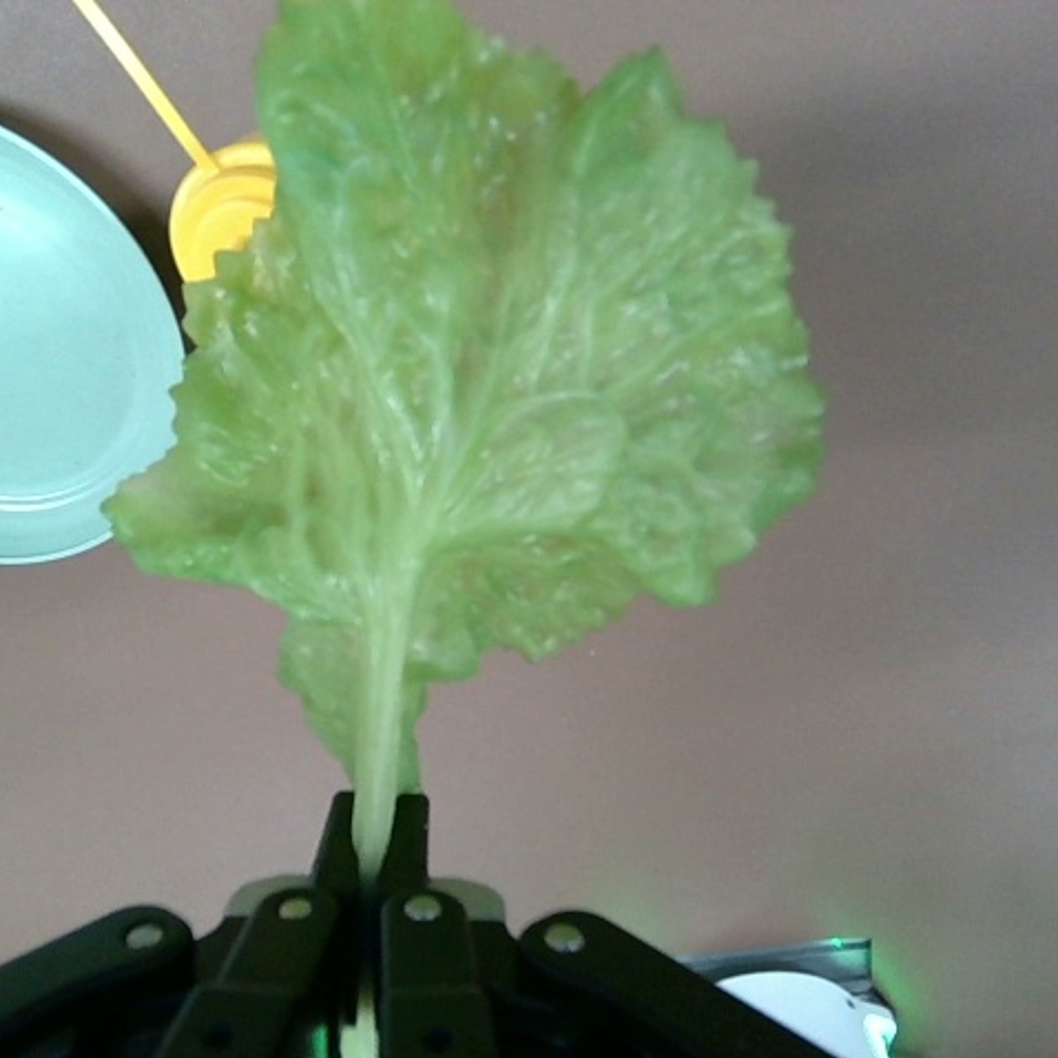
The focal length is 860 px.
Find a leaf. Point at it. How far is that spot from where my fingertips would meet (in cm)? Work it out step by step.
Where the fingertips would meet: at (385, 846), depth: about 16.4 cm
Leaf: at (496, 397), depth: about 12.8 cm
Forward = object depth - fingertip depth = 12.8 - 16.4 = -3.6 cm
Right of the fingertips: about 1.9 cm
Down from the fingertips: about -8.0 cm
Total distance = sqrt(forward^2 + right^2 + down^2) = sqrt((-3.6)^2 + 1.9^2 + (-8.0)^2) = 9.0 cm
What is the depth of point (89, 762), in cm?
50.0
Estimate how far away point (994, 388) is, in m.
0.379
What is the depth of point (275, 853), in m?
0.537
